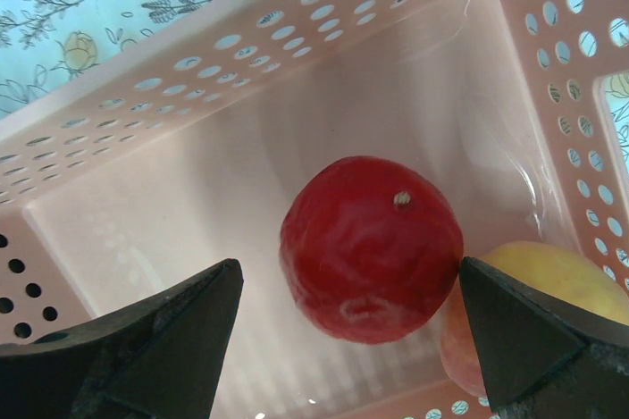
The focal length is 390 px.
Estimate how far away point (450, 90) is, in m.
0.18
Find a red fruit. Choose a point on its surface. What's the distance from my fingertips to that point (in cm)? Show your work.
Where the fingertips would meet: at (350, 266), depth: about 14.9 cm
Red fruit: at (373, 247), depth: about 13.0 cm
Ahead = object depth - fingertip depth = 13.0 - 14.9 = -1.9 cm
Right of the fingertips: about 0.8 cm
Down from the fingertips: about -0.9 cm
Total distance = sqrt(ahead^2 + right^2 + down^2) = sqrt((-1.9)^2 + 0.8^2 + (-0.9)^2) = 2.2 cm
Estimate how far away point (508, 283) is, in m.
0.11
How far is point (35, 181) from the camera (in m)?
0.18
